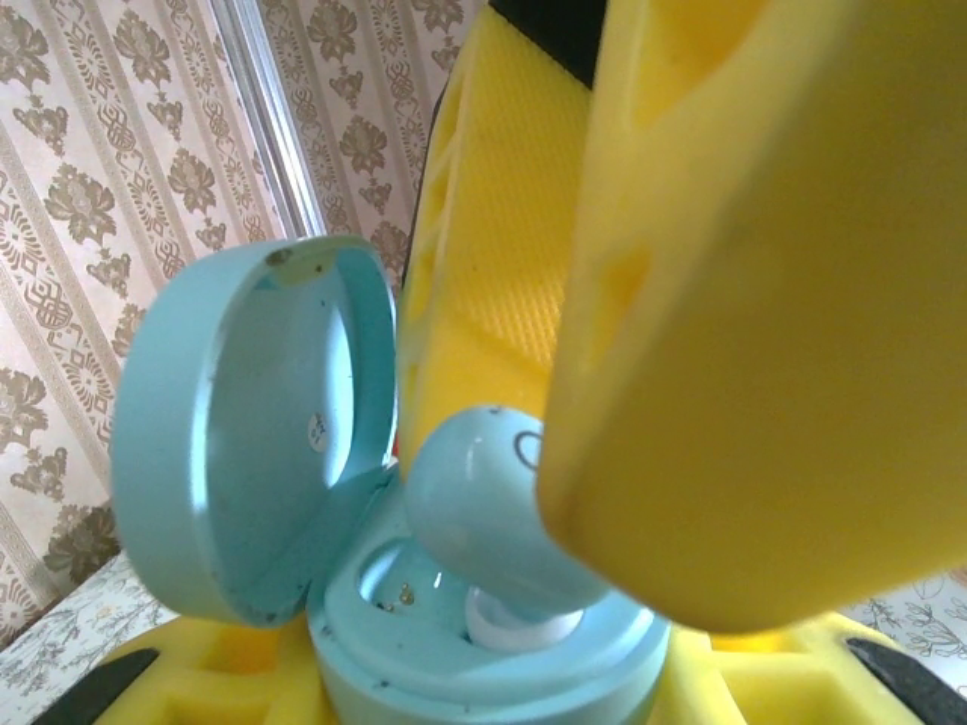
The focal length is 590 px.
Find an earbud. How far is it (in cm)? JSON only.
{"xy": [472, 497], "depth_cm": 4.5}
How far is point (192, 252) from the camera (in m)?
0.655
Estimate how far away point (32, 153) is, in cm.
50.2
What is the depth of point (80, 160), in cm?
54.2
